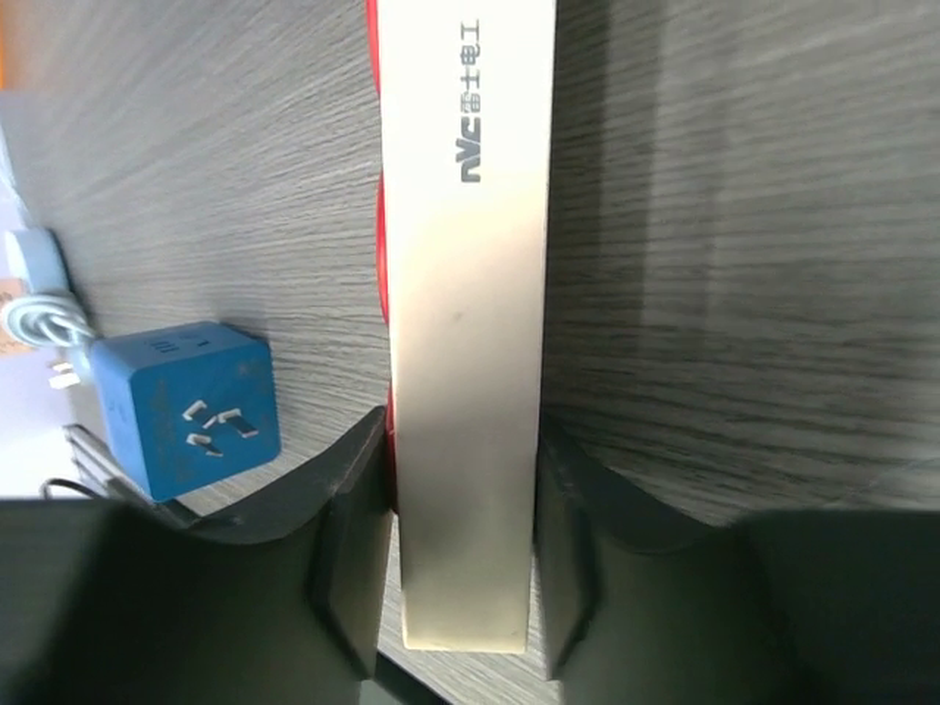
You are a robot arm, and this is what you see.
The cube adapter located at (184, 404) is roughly 0.07 m across.
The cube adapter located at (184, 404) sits 0.24 m from the camera.
